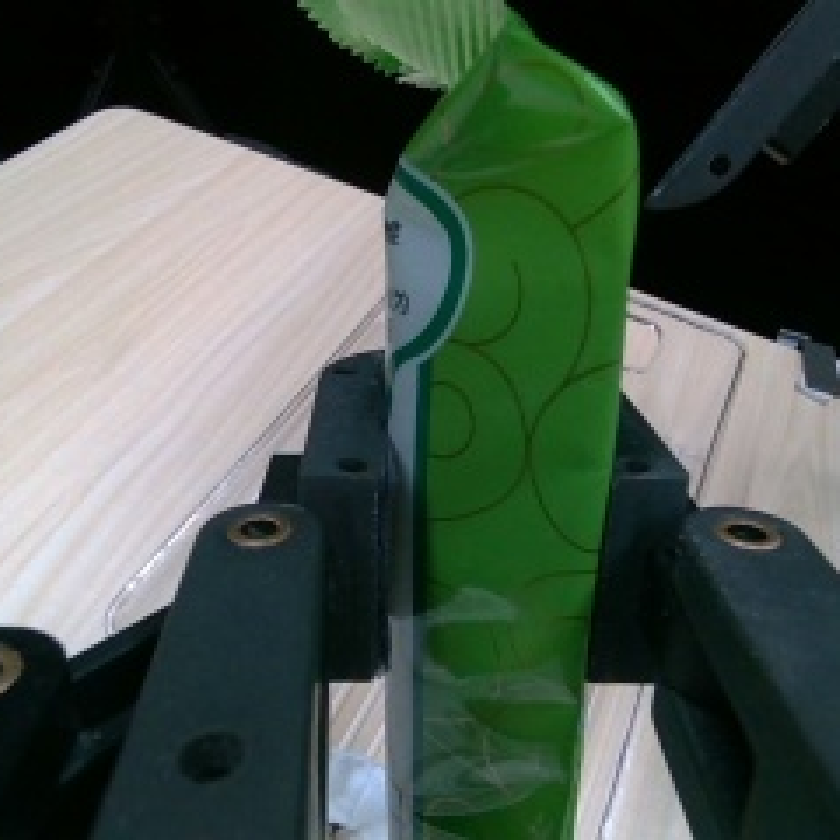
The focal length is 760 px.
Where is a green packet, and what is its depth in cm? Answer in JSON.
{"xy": [509, 204], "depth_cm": 7.0}
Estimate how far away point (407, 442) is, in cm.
8.0
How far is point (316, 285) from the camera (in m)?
0.463
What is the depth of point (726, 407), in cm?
43.3
